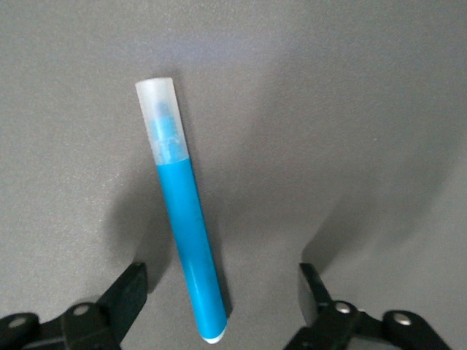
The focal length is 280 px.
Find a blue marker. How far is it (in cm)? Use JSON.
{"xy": [156, 92], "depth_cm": 11.5}
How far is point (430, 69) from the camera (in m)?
0.131
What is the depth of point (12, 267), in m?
0.137
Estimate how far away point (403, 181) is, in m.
0.143
